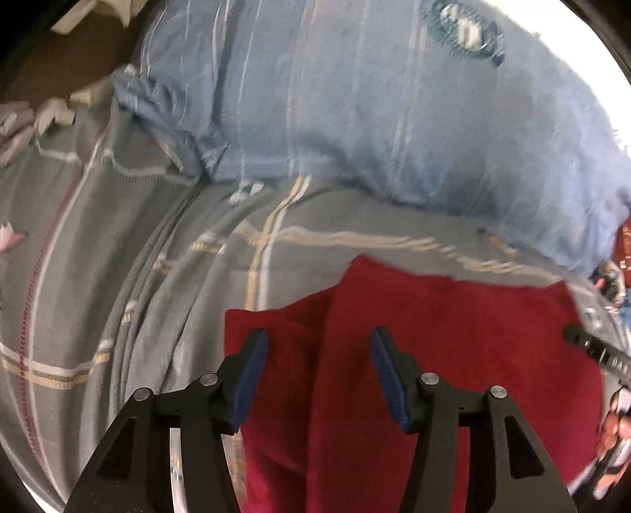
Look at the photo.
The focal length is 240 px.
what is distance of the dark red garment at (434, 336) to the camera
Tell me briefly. 0.132 meters from the camera.
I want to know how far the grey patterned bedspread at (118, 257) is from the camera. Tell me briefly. Depth: 0.128 meters.
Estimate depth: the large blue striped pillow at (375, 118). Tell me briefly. 0.253 meters or so.
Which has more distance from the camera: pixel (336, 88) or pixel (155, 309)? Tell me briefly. Farther: pixel (336, 88)
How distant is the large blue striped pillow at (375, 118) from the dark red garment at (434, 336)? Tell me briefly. Roughly 0.253 meters in a straight line.
